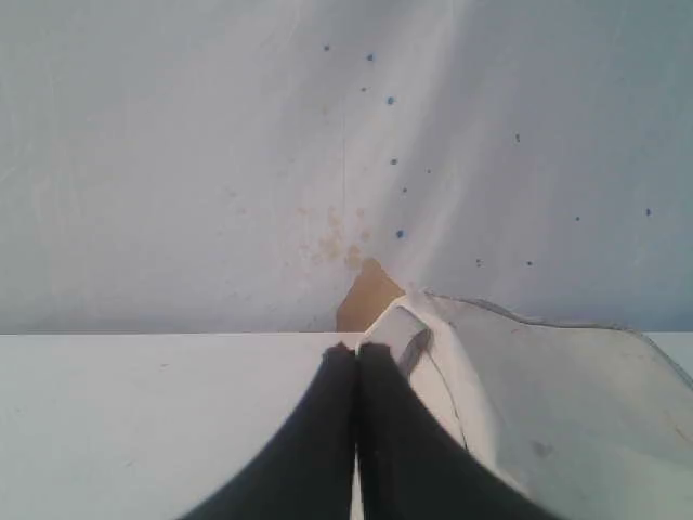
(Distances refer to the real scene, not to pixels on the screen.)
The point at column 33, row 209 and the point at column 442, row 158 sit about 59 centimeters from each other.
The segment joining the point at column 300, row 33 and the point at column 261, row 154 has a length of 17 centimeters.
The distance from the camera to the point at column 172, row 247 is 78 centimeters.
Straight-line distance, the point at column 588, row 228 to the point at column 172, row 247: 59 centimeters.
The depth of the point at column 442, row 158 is 73 centimeters.
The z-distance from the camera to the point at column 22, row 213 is 77 centimeters.
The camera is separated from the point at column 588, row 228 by 75 centimeters.
